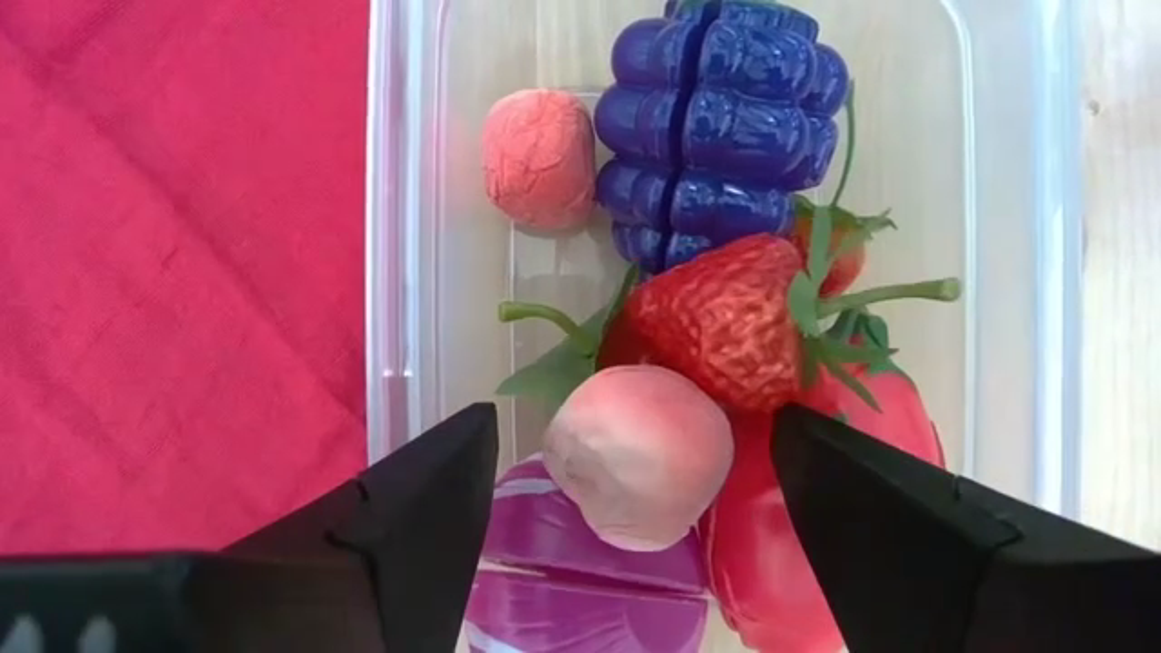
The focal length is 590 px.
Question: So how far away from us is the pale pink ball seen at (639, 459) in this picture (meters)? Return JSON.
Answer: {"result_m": 0.089}

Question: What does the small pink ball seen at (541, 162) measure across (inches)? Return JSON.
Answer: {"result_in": 0.9}

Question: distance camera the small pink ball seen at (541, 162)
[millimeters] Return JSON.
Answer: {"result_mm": 120}

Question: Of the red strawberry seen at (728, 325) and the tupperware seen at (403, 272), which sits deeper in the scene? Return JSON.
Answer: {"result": "tupperware"}

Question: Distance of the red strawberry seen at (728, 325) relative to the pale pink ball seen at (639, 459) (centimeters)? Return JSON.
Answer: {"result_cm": 2.7}

